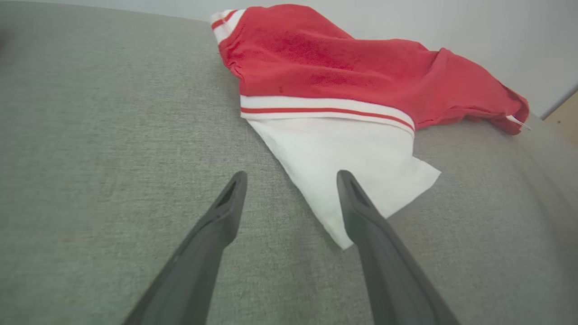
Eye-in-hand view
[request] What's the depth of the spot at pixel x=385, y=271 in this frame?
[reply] It's roughly 6.4 centimeters from the lens.
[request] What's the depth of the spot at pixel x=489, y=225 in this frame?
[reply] It's roughly 18.8 centimeters from the lens.
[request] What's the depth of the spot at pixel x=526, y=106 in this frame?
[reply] It's roughly 28.8 centimeters from the lens.
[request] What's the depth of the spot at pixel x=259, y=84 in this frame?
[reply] It's roughly 15.8 centimeters from the lens.
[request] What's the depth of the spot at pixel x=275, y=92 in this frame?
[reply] It's roughly 16.6 centimeters from the lens.
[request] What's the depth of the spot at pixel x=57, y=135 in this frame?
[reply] It's roughly 13.4 centimeters from the lens.
